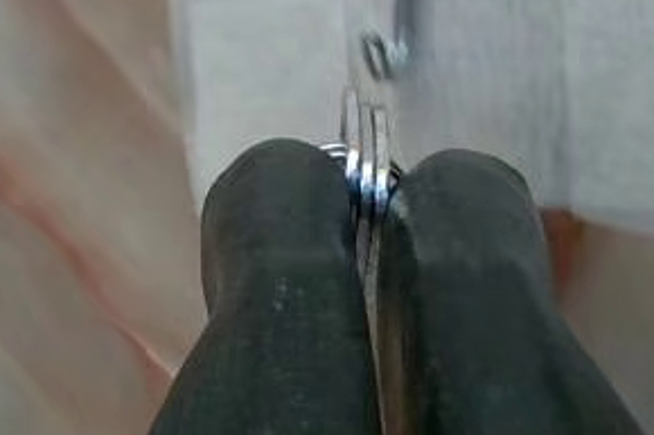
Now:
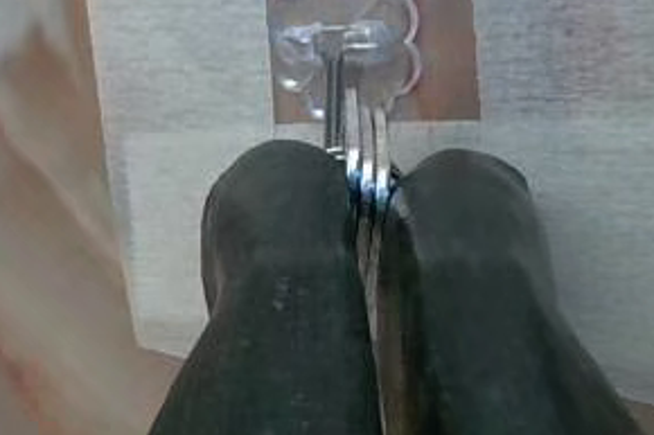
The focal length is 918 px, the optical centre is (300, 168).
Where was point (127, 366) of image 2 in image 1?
[188, 243]
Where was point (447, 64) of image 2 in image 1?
out of view
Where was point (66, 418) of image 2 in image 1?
[125, 300]
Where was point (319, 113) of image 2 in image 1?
out of view
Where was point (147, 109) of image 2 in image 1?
out of view
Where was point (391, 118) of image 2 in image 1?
out of view
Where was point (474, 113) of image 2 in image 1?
out of view
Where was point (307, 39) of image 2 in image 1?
out of view
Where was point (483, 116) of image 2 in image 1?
out of view
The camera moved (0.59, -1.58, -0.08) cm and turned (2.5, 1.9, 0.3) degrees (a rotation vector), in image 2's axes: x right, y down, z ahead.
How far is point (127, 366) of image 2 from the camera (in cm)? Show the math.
In image 1: (188, 243)
Lens distortion: small
With the camera's turn undone = (188, 243) rotated by (-2.5, -1.9, -0.3) degrees = (157, 285)
Parallax in y = 285 - 366 = -81 px
Pixels from centre = 285 - 168 = 117 px
Depth = (focal length · move down - pixels from centre · move ahead) / parallax = (918 · (-1.58) - 117 · (-0.08)) / (-81) = (-1450.44 - (-9.36)) / (-81) = -1441.08 / (-81) = 17.8 cm
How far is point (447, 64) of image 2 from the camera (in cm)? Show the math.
In image 1: out of view, so can't triangulate
Estimated depth ≈ 12.4 cm
